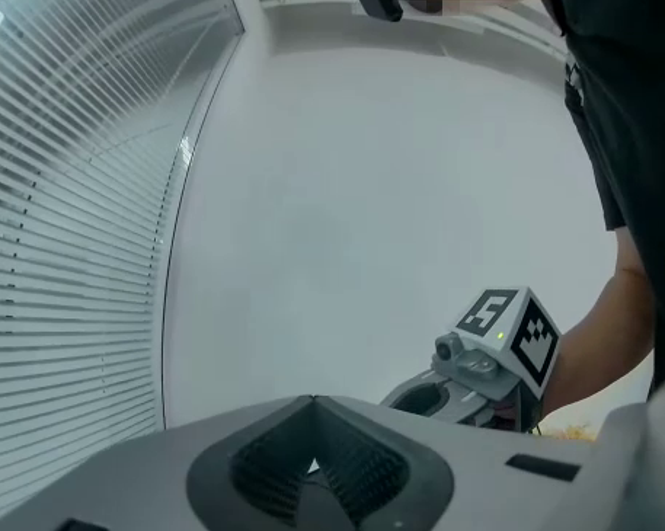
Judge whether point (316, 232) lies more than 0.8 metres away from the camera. No
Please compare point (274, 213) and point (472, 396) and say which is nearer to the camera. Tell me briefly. Looks like point (472, 396).
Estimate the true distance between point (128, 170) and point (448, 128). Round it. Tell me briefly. 0.92 metres or so.
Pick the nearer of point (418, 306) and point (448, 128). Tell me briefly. Looks like point (418, 306).
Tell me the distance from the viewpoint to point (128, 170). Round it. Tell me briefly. Point (128, 170) sits about 0.41 metres away.
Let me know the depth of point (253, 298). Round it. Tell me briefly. Depth: 0.56 metres.
